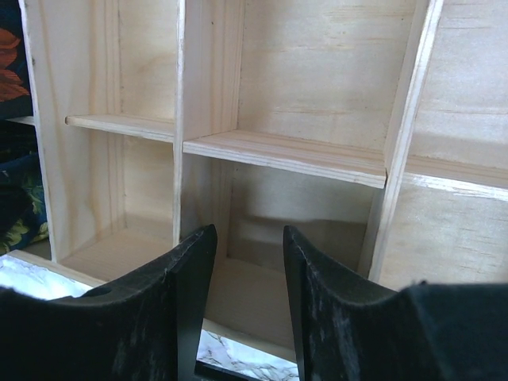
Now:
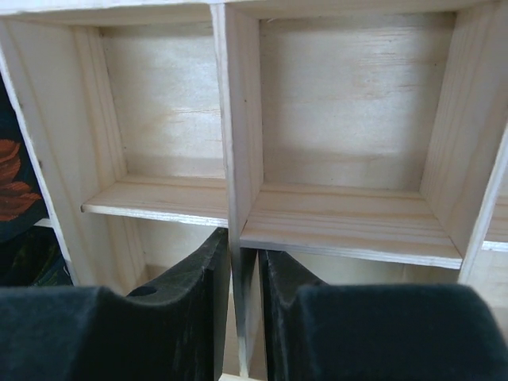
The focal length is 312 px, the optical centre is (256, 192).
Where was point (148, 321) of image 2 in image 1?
on the gripper
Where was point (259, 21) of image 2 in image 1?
out of view
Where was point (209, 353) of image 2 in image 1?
on the gripper
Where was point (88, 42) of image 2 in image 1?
out of view
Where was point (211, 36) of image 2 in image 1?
out of view
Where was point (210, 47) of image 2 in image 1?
out of view
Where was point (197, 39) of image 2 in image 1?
out of view
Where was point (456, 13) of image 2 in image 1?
out of view
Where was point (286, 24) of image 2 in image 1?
out of view
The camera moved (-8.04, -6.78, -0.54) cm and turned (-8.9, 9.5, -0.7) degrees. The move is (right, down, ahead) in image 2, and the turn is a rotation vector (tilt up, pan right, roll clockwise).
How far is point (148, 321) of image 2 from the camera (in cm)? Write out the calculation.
In image 1: it moves with the camera, so can't triangulate
Estimated depth ≈ 4.9 cm
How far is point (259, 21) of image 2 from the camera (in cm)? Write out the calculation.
In image 1: out of view, so can't triangulate
Estimated depth ≈ 12.3 cm
